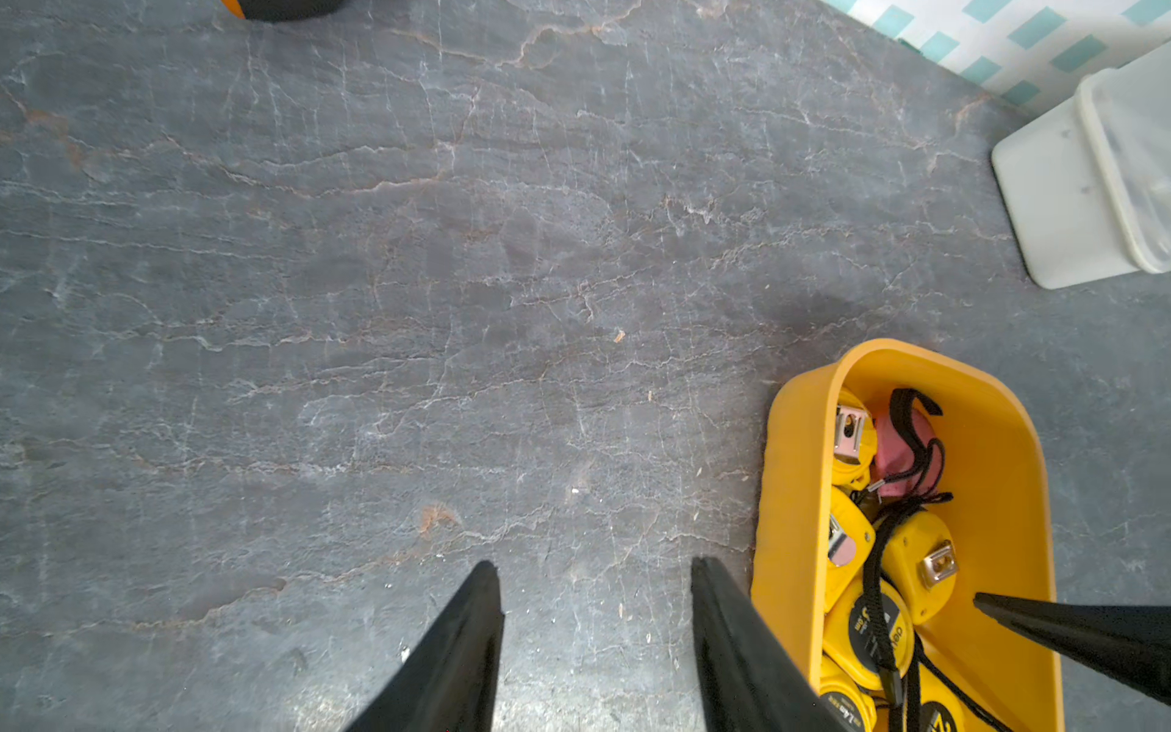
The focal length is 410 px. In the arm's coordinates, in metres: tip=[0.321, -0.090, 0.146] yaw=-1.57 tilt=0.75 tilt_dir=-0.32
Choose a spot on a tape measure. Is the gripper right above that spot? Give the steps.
Tape measure: pixel (851, 705)
Going straight down, the gripper lands at: (519, 514)
Error right in the picture ≈ 0.174 m
Error up in the picture ≈ -0.092 m
Picture right, in the arm's axes = (cos(yaw), sin(yaw)) = (cos(-1.57), sin(-1.57)) = (0.001, -1.000)
Picture up, in the arm's axes = (-sin(yaw), cos(yaw)) = (1.000, 0.001)
Move = error right × picture right + error up × picture up = 0.174 × (0.001, -1.000) + (-0.092) × (1.000, 0.001) = (-0.092, -0.174) m
New position = tip + move = (0.321, -0.090) + (-0.092, -0.174) = (0.229, -0.264) m
Length of the move = √((-0.092)² + (-0.174)²) = 0.197 m
Lined up (within 0.02 m)? 0.197 ≥ 0.02, so no
